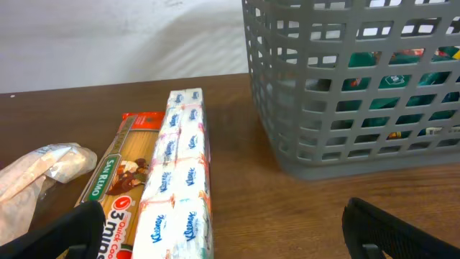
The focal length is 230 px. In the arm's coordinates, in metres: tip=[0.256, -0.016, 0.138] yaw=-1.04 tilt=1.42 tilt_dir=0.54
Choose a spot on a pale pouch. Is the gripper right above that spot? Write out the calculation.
Pale pouch: pixel (36, 173)
Where the gripper would land: below the image
Error right in the image ≈ -0.225 m
Error up in the image ≈ 0.127 m
Image right, in the arm's axes = (cos(yaw), sin(yaw)) = (cos(-1.04), sin(-1.04)) = (0.506, -0.862)
Image up, in the arm's axes = (-sin(yaw), cos(yaw)) = (0.862, 0.506)
Move = error right × image right + error up × image up = -0.225 × (0.506, -0.862) + 0.127 × (0.862, 0.506) = (-0.004, 0.258) m
Goal = tip + move = (0.256, -0.016) + (-0.004, 0.258) = (0.252, 0.242) m
Length of the move = √((-0.004)² + 0.258²) = 0.258 m
Lined up (within 0.02 m)? 0.258 ≥ 0.02, so no
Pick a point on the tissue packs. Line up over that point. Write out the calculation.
Tissue packs: pixel (180, 179)
Where the gripper would land: below the image
Error right in the image ≈ -0.050 m
Error up in the image ≈ 0.093 m
Image right, in the arm's axes = (cos(yaw), sin(yaw)) = (cos(-1.04), sin(-1.04)) = (0.506, -0.862)
Image up, in the arm's axes = (-sin(yaw), cos(yaw)) = (0.862, 0.506)
Move = error right × image right + error up × image up = -0.050 × (0.506, -0.862) + 0.093 × (0.862, 0.506) = (0.055, 0.090) m
Goal = tip + move = (0.256, -0.016) + (0.055, 0.090) = (0.311, 0.074) m
Length of the move = √(0.055² + 0.090²) = 0.105 m
Lined up to begin with (within 0.02 m)? 0.105 ≥ 0.02, so no
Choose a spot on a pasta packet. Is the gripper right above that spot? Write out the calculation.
Pasta packet: pixel (118, 188)
Where the gripper would land: below the image
Error right in the image ≈ -0.132 m
Error up in the image ≈ 0.119 m
Image right, in the arm's axes = (cos(yaw), sin(yaw)) = (cos(-1.04), sin(-1.04)) = (0.506, -0.862)
Image up, in the arm's axes = (-sin(yaw), cos(yaw)) = (0.862, 0.506)
Move = error right × image right + error up × image up = -0.132 × (0.506, -0.862) + 0.119 × (0.862, 0.506) = (0.036, 0.174) m
Goal = tip + move = (0.256, -0.016) + (0.036, 0.174) = (0.292, 0.158) m
Length of the move = √(0.036² + 0.174²) = 0.178 m
Lined up (within 0.02 m)? 0.178 ≥ 0.02, so no
